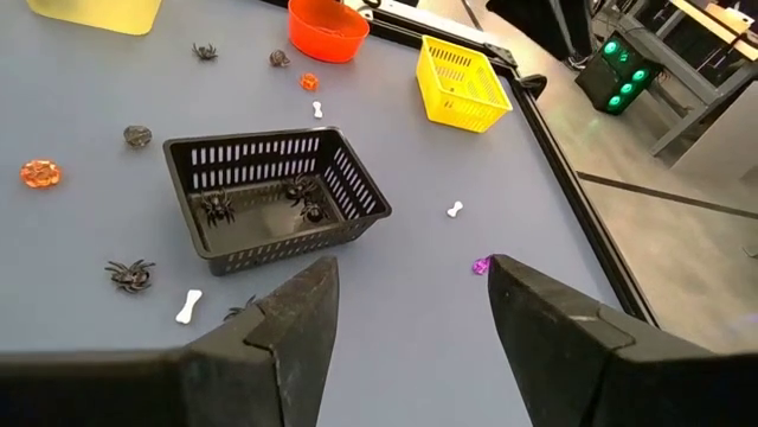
Operator: In the camera view, which horizontal direction from the bone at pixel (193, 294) is the gripper in? Format: JSON
Robot: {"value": "right"}
Operator: Picture-wise, does getting the black basket at pixel (249, 164) to the spider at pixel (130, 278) require moving it down or up? Format: JSON
Robot: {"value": "down"}
Operator: Toward the black basket at pixel (249, 164): must the spider shift left or right in the frame? Format: JSON
Robot: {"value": "right"}
Operator: To place the black basket at pixel (249, 164) at the bone, would a person move it down or up in the picture? Format: JSON
Robot: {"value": "down"}
